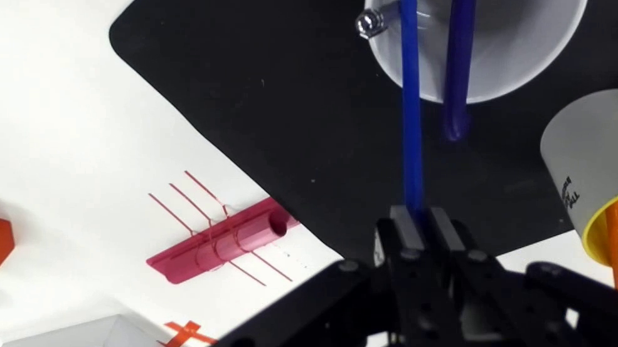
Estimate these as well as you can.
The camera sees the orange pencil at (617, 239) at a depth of 0.267 m.
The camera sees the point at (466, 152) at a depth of 0.351 m.
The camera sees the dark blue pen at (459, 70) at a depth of 0.202 m.
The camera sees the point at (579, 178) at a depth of 0.266 m.
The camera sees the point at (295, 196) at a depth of 0.410 m.
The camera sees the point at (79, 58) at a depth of 0.348 m.
